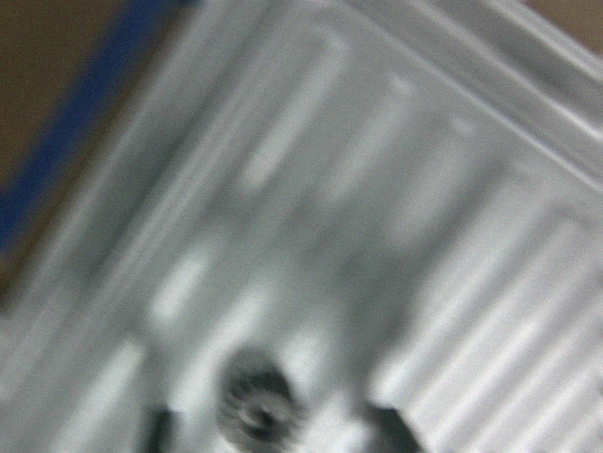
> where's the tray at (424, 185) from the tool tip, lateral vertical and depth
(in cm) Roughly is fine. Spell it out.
Right: four centimetres, then up: seven centimetres, then back: one centimetre.
